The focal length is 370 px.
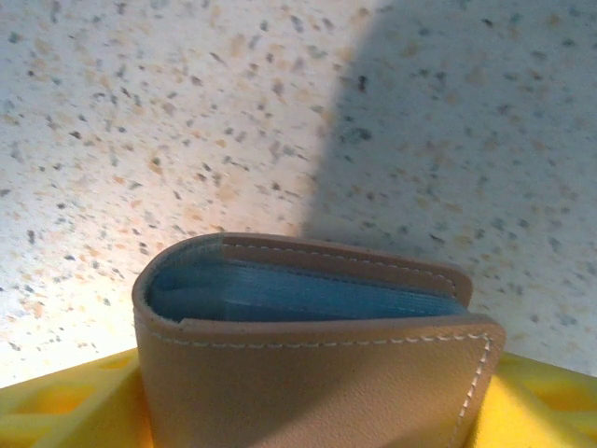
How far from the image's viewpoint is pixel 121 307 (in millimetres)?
111

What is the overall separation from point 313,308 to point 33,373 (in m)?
0.110

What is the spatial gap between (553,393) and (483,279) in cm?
3.3

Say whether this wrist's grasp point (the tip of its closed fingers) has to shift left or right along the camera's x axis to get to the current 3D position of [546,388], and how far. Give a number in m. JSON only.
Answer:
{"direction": "right", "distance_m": 0.046}

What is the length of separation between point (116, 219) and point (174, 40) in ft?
0.166

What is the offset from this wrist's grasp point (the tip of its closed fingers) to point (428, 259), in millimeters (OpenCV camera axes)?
(33, -26, 3)

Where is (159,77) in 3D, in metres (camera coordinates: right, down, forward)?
(-0.035, -0.037, 0.091)

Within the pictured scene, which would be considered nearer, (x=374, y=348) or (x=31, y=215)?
(x=374, y=348)

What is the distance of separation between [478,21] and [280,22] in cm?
4.4

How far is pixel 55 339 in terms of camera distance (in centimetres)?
11.8

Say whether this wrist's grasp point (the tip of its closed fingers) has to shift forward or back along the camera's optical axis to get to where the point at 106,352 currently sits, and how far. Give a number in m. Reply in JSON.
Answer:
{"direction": "forward", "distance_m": 0.024}

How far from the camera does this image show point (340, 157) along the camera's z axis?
0.091 meters

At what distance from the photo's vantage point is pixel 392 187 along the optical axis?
3.62 inches

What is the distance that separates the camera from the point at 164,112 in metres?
0.093

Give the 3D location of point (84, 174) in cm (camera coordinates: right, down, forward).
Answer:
(-6.0, -1.5, 10.0)

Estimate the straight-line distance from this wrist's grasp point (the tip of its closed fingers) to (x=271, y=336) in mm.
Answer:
39

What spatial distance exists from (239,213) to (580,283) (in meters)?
0.091

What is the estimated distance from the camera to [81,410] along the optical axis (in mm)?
61

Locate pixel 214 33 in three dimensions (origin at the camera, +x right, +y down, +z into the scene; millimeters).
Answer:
(-20, -46, 86)

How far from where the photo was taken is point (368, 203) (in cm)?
9.4

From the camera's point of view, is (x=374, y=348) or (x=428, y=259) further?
(x=428, y=259)

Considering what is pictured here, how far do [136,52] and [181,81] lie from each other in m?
0.013

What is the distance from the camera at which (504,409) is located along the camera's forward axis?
6.6cm

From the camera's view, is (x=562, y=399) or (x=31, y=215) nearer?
(x=562, y=399)

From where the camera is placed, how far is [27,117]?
0.320 ft
